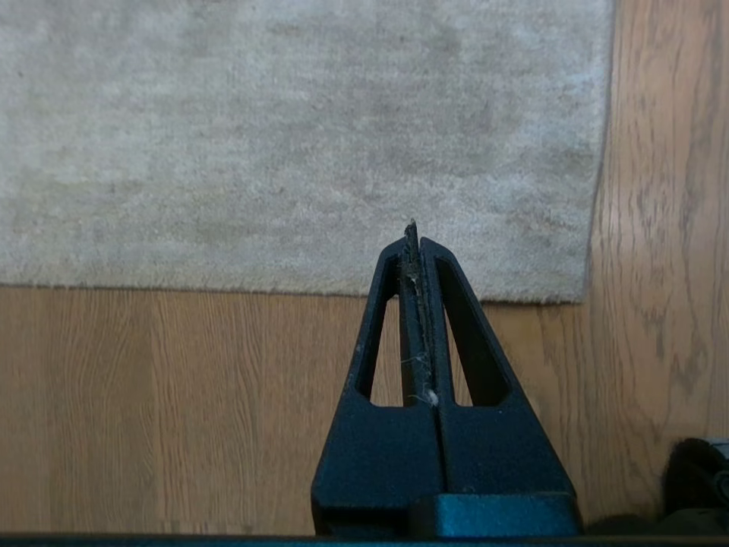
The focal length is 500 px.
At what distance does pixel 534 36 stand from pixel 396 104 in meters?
0.160

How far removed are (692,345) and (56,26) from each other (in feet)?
2.570

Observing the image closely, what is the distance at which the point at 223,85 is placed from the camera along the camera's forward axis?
0.534 meters

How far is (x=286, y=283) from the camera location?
1.794ft

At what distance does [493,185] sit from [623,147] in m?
0.149

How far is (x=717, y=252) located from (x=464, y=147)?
0.989 ft

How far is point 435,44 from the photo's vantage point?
1.699ft

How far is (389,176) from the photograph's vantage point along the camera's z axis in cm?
53.1

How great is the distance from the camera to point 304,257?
0.542 meters

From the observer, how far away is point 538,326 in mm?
544

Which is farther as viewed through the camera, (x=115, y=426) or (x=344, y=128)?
(x=115, y=426)

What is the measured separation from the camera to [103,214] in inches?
21.84

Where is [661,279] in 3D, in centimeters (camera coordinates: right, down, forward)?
(32.9, 0.7, 53.0)

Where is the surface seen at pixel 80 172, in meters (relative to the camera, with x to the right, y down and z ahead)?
(-0.319, -0.114, 0.552)

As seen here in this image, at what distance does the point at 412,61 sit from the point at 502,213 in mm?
188

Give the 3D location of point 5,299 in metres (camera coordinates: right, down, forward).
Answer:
(-0.426, 0.031, 0.582)

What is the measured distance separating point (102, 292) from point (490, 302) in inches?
17.50

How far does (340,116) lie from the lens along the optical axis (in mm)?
530

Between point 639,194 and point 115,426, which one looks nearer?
point 639,194

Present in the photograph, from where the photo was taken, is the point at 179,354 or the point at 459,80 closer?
the point at 459,80

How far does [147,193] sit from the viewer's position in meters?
0.549
